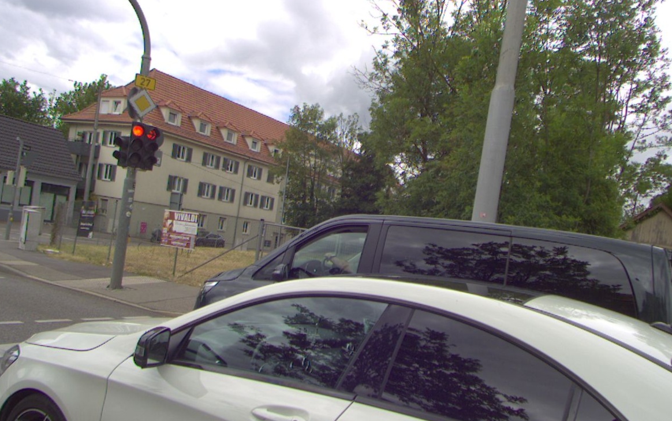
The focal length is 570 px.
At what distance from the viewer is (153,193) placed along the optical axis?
167 ft

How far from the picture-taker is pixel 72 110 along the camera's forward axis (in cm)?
6004

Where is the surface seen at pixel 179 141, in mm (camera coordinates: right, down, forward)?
(-14338, -5976, 52871)

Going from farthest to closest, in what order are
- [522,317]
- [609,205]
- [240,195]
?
[240,195], [609,205], [522,317]

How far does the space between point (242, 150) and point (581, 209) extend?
51.1m

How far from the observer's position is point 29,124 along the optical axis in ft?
146

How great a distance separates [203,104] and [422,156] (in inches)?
1497

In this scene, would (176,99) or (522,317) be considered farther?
(176,99)

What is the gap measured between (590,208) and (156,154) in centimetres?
912

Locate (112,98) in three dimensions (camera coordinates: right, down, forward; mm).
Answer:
(-19896, -9570, 51769)

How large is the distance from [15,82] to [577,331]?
57.6 m

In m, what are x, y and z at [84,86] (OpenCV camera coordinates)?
(-27.35, -12.90, 63.47)

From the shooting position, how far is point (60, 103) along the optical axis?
59.9m

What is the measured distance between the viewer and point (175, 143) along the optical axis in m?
52.5

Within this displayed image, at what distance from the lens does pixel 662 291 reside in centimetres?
382

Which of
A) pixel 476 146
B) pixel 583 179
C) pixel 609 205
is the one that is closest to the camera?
pixel 583 179

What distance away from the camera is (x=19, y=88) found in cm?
5024

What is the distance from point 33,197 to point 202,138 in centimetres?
1710

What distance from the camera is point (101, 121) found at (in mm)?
50369

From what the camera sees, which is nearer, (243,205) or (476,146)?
(476,146)

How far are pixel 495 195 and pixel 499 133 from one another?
3.25 ft

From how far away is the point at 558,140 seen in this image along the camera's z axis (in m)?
12.6

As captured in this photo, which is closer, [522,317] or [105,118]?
[522,317]
